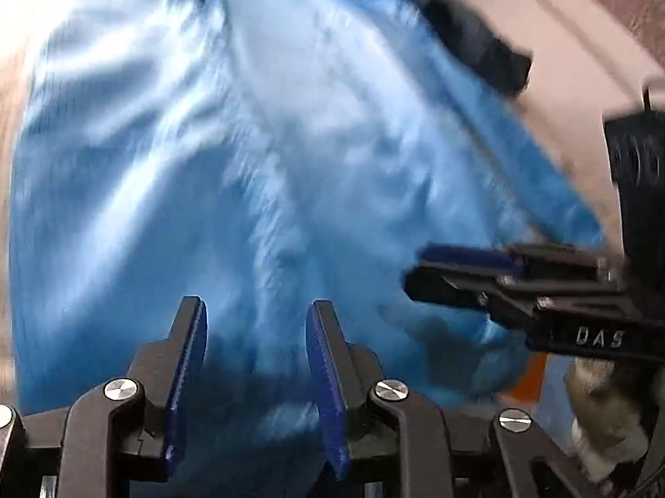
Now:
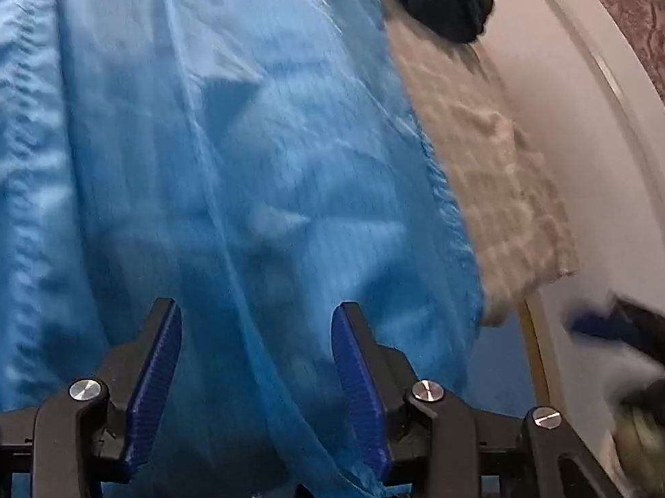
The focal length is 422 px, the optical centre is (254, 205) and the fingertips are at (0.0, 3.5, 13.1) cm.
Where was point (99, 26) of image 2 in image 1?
[266, 91]
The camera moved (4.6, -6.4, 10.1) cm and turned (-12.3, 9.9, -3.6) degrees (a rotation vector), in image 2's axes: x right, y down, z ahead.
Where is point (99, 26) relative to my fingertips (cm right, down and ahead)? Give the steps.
Same point in image 1: (266, 91)
Lens distortion: too large to triangulate
Depth by eye ~ 19.6 cm
Right of the camera ~ -8.1 cm
Down from the camera ~ -9.4 cm
From the fingertips = (right, down, depth) - fingertips = (-8.1, -9.4, 19.6) - (0.0, 3.5, 13.1) = (-8.1, -12.9, 6.5) cm
Between the fingers? no
